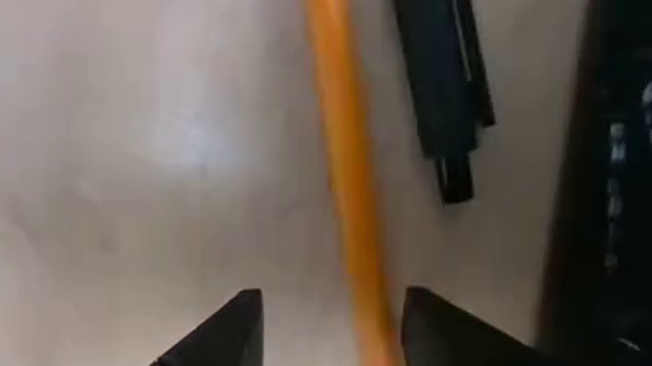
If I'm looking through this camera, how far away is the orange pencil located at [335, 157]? Approximately 4.3 inches.
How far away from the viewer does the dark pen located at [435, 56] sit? Estimated at 4.2 inches.
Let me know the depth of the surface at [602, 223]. That's 4.4 inches.
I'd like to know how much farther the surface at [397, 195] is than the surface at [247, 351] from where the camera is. My estimate is 1.4 inches.
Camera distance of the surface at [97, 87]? Around 4.3 inches.
